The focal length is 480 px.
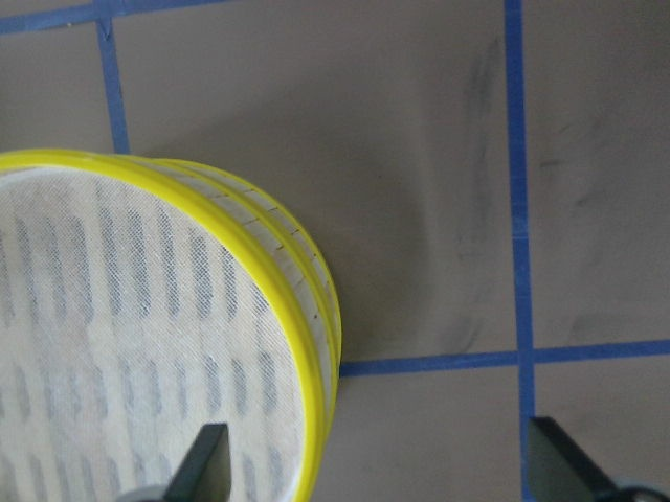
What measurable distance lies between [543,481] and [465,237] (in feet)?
0.59

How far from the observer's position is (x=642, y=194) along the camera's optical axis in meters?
0.29

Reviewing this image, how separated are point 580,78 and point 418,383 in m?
0.21

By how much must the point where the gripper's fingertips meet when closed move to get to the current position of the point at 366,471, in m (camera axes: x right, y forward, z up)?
(0.006, 0.166, -0.091)

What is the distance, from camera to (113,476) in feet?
0.79

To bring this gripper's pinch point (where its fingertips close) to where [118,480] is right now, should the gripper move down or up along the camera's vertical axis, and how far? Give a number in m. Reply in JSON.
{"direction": "down", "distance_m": 0.056}

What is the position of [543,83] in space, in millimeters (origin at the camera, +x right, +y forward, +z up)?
(118, 281, 96)

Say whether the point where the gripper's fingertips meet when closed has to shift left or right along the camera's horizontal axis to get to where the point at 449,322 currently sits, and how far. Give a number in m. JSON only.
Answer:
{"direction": "right", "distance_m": 0.058}

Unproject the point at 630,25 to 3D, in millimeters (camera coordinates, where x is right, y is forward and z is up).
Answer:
(164, 273, 126)

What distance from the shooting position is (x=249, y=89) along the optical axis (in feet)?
0.96

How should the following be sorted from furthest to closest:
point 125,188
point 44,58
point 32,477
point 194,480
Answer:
1. point 44,58
2. point 32,477
3. point 125,188
4. point 194,480

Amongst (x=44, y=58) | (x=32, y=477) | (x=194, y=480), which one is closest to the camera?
(x=194, y=480)

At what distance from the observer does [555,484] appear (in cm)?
12.5

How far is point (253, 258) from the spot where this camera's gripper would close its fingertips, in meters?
0.07

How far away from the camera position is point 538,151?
287 mm

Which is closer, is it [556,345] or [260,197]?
[260,197]

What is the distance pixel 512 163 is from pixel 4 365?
293 millimetres

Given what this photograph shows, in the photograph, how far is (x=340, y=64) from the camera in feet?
0.94

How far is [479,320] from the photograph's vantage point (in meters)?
0.30

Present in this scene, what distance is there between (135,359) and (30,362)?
0.05 metres

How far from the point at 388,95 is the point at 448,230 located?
0.09m

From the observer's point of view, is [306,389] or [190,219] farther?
[190,219]

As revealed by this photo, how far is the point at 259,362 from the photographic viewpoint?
0.23m

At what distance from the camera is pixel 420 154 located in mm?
292

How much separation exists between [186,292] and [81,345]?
0.06 m

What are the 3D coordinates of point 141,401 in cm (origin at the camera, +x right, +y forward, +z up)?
(-9.6, 23.3, -7.4)
